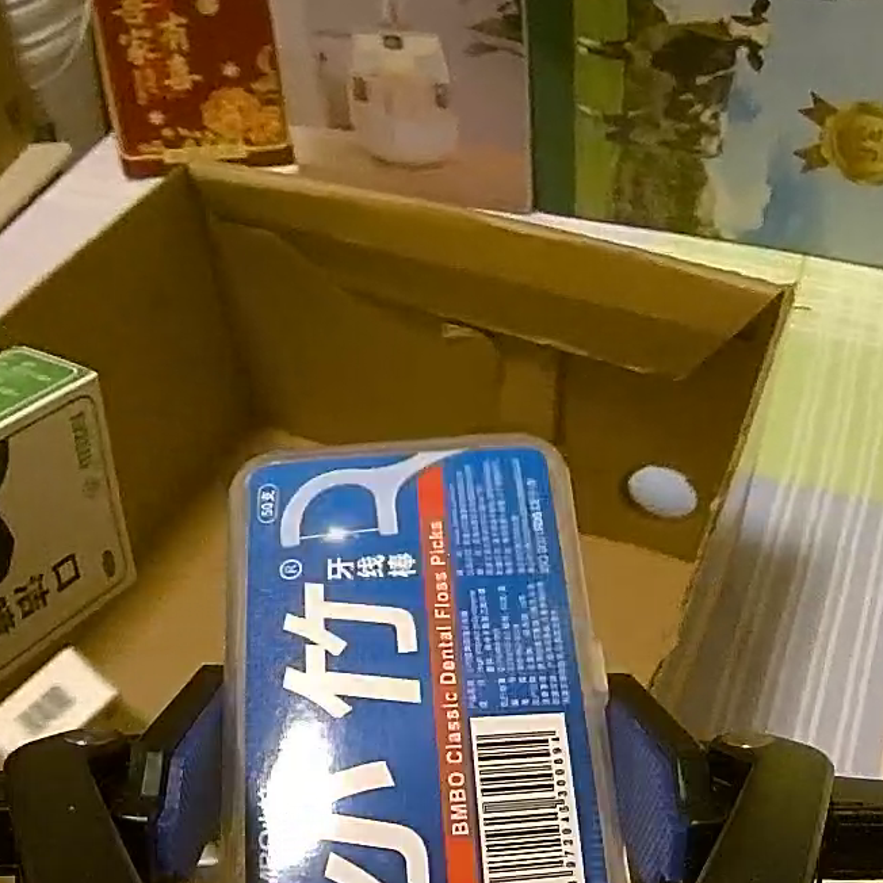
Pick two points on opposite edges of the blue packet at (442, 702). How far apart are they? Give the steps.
Real span ≈ 4.8 cm
Edges: (228, 702), (604, 702)
Apparent span = 604 - 228 = 376 px
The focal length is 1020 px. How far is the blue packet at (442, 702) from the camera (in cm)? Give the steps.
Depth = focal length · real span / apparent span = 1020 · 4.8 / 376 = 13.0 cm
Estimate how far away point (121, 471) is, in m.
0.36
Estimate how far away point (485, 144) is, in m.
0.50
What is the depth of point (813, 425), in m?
0.41
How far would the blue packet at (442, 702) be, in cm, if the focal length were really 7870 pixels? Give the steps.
Depth = focal length · real span / apparent span = 7870 · 4.8 / 376 = 100.5 cm
